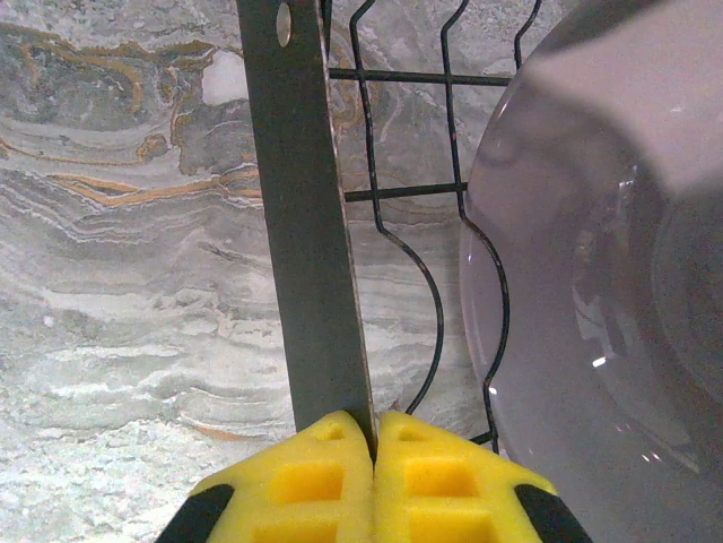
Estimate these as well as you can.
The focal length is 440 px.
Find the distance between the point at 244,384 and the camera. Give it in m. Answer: around 0.143 metres
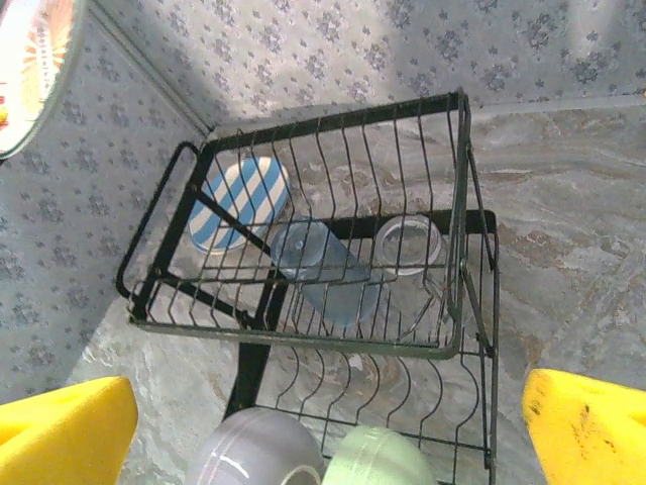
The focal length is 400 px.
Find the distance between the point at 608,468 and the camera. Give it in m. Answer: around 0.068 metres
